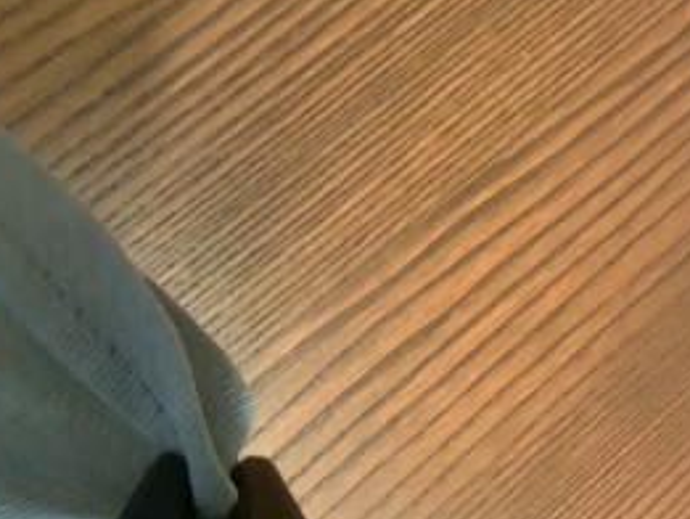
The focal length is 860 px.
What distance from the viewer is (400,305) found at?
247 millimetres

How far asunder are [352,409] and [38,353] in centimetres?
10.8

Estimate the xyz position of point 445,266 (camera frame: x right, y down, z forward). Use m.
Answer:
(0.027, 0.001, 0.249)

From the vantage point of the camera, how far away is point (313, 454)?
0.251m

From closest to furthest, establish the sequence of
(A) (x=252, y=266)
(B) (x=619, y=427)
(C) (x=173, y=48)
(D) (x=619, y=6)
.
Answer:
(C) (x=173, y=48)
(A) (x=252, y=266)
(D) (x=619, y=6)
(B) (x=619, y=427)

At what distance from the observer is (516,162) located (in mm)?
248

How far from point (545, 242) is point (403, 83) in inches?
2.89

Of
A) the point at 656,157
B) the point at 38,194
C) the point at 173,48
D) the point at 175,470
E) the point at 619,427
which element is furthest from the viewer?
the point at 619,427

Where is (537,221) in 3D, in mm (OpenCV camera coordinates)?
(55, -12, 260)

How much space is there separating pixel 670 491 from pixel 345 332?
0.549 ft

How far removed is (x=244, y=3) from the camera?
7.52 inches

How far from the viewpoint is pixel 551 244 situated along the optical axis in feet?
0.872

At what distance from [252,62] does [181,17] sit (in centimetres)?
2.1

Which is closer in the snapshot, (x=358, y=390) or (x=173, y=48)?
(x=173, y=48)

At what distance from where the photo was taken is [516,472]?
29.7 cm

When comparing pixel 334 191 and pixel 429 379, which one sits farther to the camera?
pixel 429 379

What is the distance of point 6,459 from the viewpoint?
17.4 cm

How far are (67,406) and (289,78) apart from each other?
9.1cm

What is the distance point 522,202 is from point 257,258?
8.2 centimetres

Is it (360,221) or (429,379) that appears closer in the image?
(360,221)

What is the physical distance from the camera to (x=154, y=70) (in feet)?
0.611

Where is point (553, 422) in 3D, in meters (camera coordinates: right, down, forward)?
(0.066, 0.052, 0.296)

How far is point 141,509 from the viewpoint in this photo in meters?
0.077
